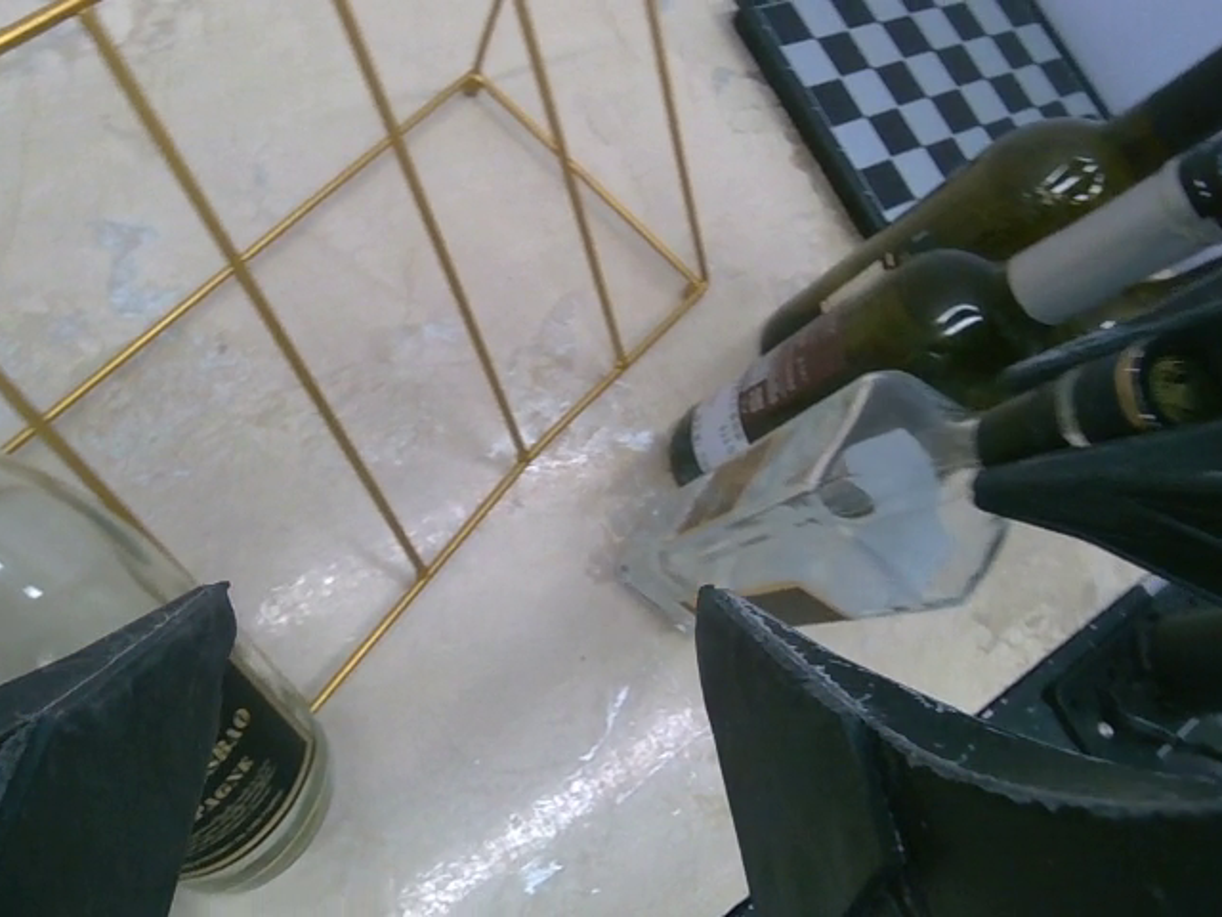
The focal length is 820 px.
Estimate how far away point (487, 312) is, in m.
0.479
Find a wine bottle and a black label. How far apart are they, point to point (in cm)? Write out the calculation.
Wine bottle: pixel (835, 526), depth ≈ 26.8 cm
Black label: pixel (260, 759), depth ≈ 28.9 cm
Difference across the image ≈ 21.2 cm
Depth difference = 28.9 − 26.8 = 2.1 cm
Straight-line distance = √(difference across the image² + depth difference²) = √(21.2² + 2.1²) = 21.3 cm
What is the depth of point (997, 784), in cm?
6.4
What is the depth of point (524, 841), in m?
0.400
